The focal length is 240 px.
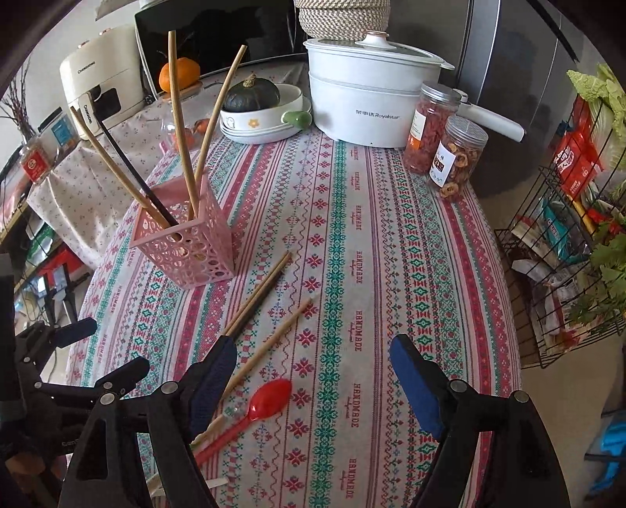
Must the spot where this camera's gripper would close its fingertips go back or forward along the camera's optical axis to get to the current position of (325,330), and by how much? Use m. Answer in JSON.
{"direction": "forward", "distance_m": 0.096}

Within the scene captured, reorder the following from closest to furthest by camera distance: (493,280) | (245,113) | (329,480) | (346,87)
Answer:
(329,480)
(493,280)
(346,87)
(245,113)

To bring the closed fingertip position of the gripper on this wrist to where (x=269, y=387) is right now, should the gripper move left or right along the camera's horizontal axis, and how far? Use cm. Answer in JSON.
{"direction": "left", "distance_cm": 4.1}

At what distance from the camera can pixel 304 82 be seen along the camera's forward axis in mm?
497

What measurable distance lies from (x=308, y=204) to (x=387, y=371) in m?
0.22

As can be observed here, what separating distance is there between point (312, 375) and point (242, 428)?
8.3cm

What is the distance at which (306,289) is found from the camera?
24.7 centimetres

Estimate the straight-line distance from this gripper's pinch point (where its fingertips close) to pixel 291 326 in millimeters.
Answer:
102

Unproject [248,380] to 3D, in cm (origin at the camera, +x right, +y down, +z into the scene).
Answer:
(-6.1, 9.8, 20.2)

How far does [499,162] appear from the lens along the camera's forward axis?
57.8cm

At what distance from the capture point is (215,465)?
6.20 inches

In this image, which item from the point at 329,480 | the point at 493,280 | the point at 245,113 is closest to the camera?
the point at 329,480

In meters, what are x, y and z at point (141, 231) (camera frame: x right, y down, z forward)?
(-0.158, -0.040, 0.177)

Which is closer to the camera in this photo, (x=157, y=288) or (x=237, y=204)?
(x=157, y=288)

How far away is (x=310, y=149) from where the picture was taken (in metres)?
0.36

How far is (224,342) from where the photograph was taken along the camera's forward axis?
0.343ft

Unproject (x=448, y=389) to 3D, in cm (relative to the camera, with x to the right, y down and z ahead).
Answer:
(4.9, 4.2, 7.1)

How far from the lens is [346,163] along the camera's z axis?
343 mm

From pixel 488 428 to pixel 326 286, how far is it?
0.20 m

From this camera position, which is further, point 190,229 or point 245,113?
point 245,113

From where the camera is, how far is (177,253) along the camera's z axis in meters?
0.19

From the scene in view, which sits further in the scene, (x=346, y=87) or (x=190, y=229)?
(x=346, y=87)

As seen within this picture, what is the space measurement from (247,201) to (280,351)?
20.5cm

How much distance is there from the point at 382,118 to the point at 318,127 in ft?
0.42

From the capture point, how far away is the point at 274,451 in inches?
6.62

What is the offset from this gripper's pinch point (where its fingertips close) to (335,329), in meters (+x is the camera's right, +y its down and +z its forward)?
(0.018, 0.015, 0.096)

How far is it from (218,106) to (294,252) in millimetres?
173
